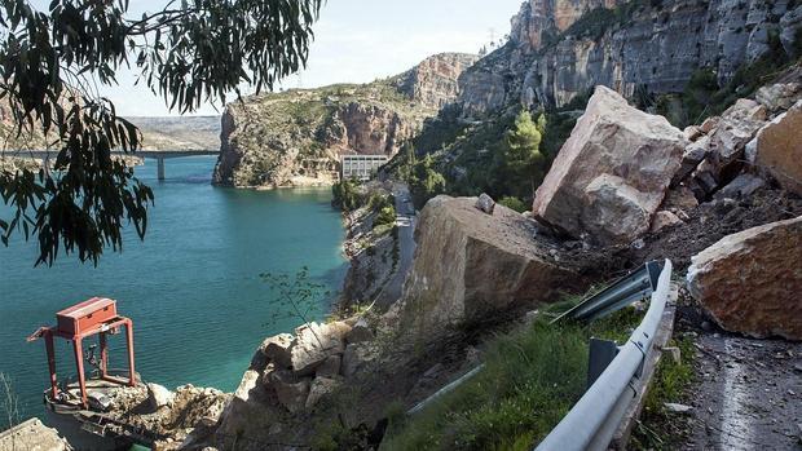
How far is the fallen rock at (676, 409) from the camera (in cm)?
276.8
